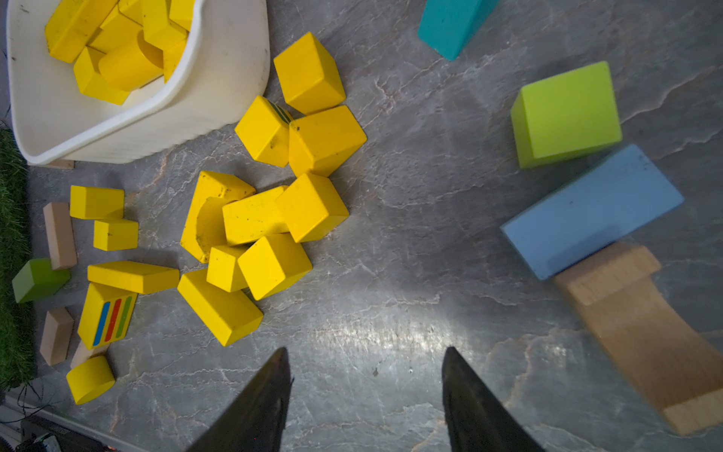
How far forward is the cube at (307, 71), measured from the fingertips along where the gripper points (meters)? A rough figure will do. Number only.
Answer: 0.11
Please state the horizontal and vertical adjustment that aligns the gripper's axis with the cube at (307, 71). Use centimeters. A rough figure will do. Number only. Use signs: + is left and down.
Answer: [+3, -9]
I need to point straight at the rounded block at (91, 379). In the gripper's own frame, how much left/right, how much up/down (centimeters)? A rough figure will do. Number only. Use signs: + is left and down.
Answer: [+29, +17]
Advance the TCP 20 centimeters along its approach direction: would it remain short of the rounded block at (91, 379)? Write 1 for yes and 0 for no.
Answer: 0
